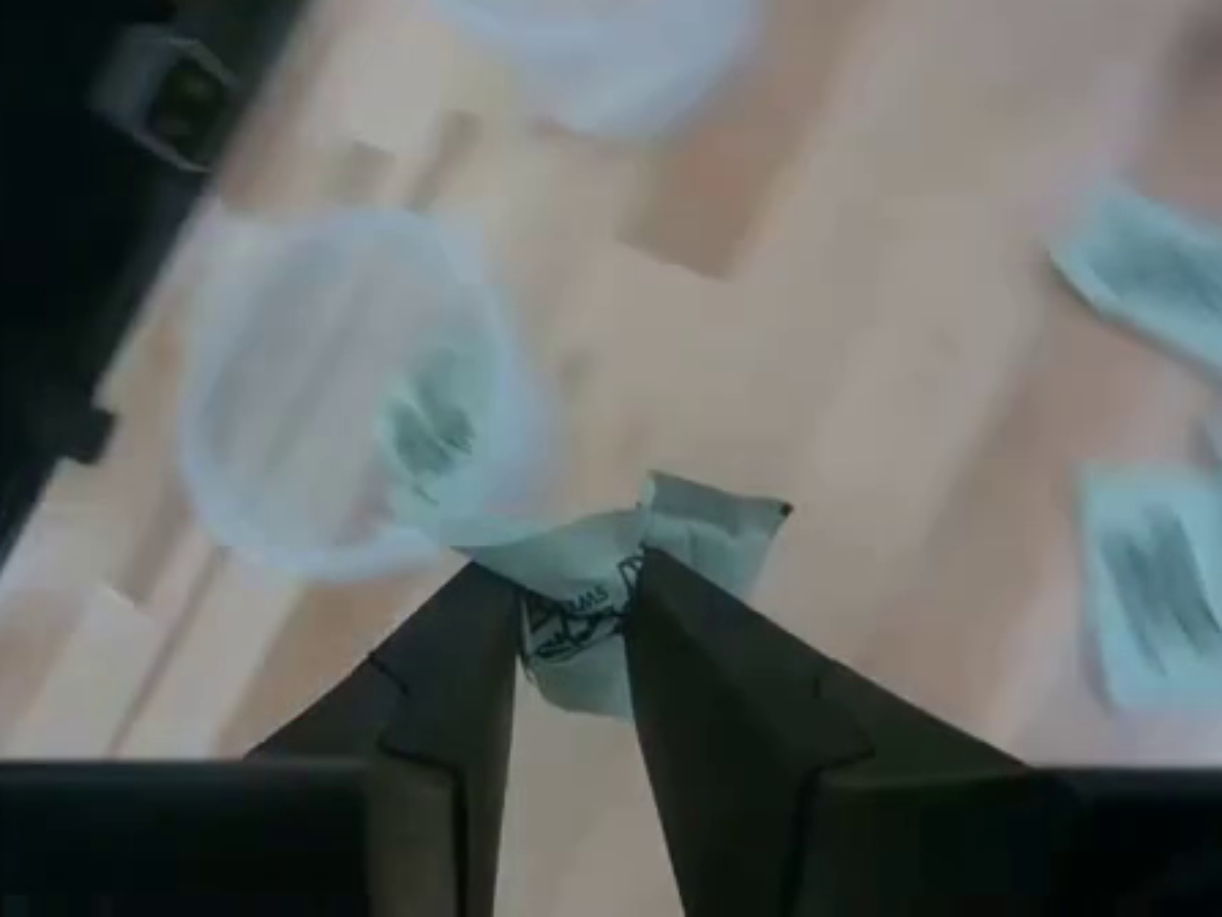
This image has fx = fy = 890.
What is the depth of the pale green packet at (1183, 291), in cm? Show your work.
Real span ≈ 3.6 cm
Opposite edges: (1158, 340), (1217, 229)
Span in the image = sqrt((1217 - 1158)^2 + (340 - 229)^2) = 126 px
Distance from the camera = focal length * real span / span in the image = 890 * 3.6 / 126 = 25.4 cm
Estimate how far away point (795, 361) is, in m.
0.28
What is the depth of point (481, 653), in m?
0.08
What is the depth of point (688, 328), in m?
0.30
